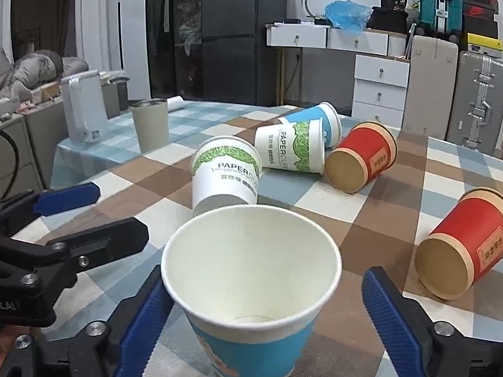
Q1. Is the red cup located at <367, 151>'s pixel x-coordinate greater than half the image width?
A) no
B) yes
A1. B

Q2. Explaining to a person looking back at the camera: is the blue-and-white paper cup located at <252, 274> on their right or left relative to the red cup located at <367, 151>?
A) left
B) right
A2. B

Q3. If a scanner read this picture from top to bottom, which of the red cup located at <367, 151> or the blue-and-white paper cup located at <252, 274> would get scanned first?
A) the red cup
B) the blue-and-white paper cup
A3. A

